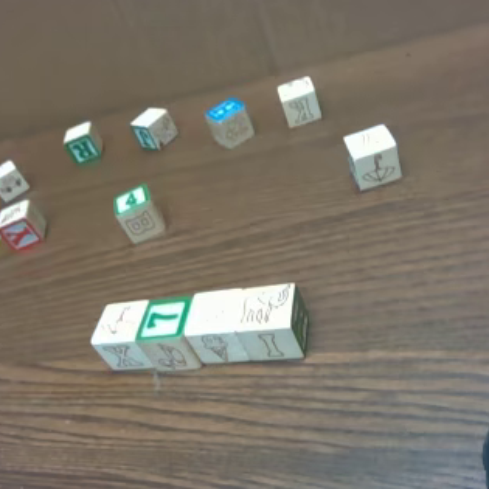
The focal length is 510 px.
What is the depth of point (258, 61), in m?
0.55
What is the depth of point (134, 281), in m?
0.36
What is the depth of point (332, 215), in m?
0.34
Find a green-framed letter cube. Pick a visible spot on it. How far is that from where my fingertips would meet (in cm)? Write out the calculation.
Where the fingertips would meet: pixel (244, 438), depth: about 9.5 cm
Green-framed letter cube: pixel (162, 340), depth: about 27.2 cm
Ahead = object depth - fingertip depth = 27.2 - 9.5 = 17.7 cm
Right of the fingertips: about -4.5 cm
Down from the fingertips: about 1.2 cm
Distance = sqrt(ahead^2 + right^2 + down^2) = sqrt(17.7^2 + (-4.5)^2 + 1.2^2) = 18.3 cm
